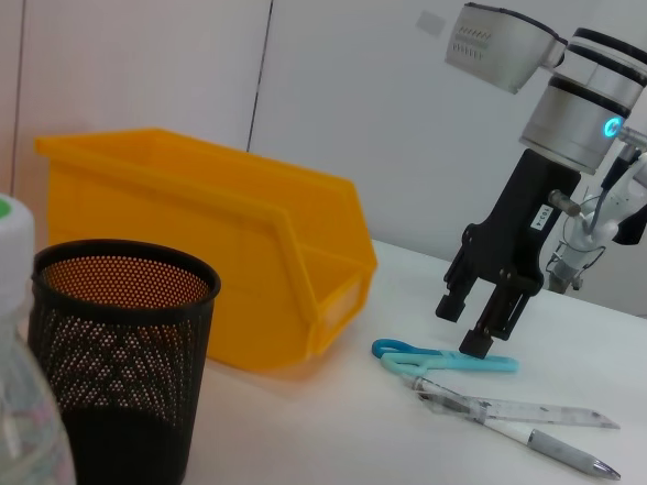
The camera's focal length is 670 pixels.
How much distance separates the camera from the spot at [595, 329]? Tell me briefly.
Relative to the camera, the spot at [595, 329] sits at a depth of 0.679 meters.
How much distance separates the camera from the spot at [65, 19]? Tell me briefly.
Relative to the camera, the spot at [65, 19] sits at a depth of 0.517 meters.
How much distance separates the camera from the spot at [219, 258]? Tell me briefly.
Relative to the camera, the spot at [219, 258] sits at a depth of 0.423 meters.
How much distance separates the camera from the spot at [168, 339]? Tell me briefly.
Relative to the camera, the spot at [168, 339] sits at a depth of 0.290 meters.
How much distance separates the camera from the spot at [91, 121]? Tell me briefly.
Relative to the camera, the spot at [91, 121] sits at a depth of 0.576 meters.
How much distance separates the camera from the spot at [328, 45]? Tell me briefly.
Relative to the camera, the spot at [328, 45] sits at a depth of 0.825 meters.
